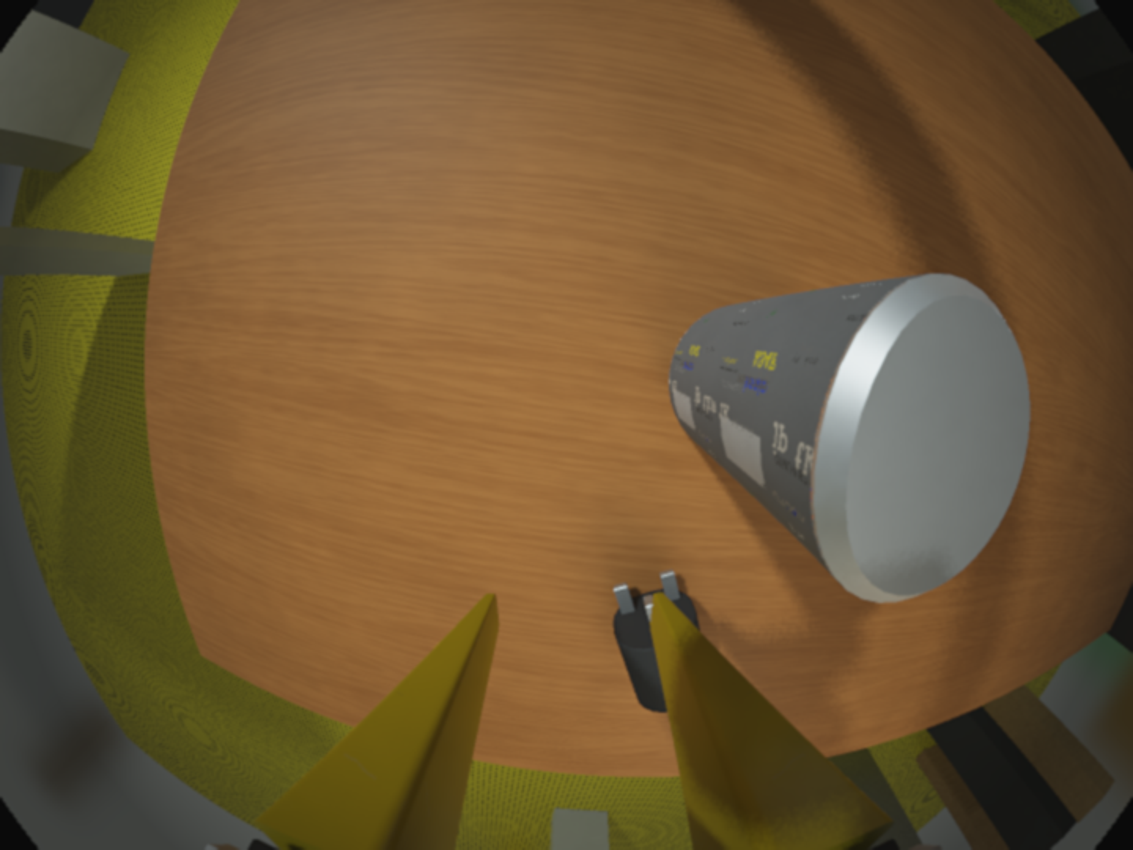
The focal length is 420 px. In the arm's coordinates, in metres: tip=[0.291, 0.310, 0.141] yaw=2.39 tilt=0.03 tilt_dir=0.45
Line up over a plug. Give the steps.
Plug: at (641, 641)
Spot straight below the gripper: (576, 512)
Gap right in the picture ≈ 0.028 m
Gap up in the picture ≈ -0.046 m
Picture right, in the arm's axes = (cos(yaw), sin(yaw)) = (cos(2.39), sin(2.39)) = (-0.731, 0.683)
Picture up, in the arm's axes = (-sin(yaw), cos(yaw)) = (-0.683, -0.731)
Move = gap right · picture right + gap up · picture up = 0.028 · (-0.731, 0.683) + (-0.046) · (-0.683, -0.731) = (0.011, 0.053) m
Target = tip + move = (0.291, 0.310) + (0.011, 0.053) = (0.302, 0.363) m
Length of the move = √(0.011² + 0.053²) = 0.054 m
Lined up to begin with (within 0.02 m)? 0.054 ≥ 0.02, so no
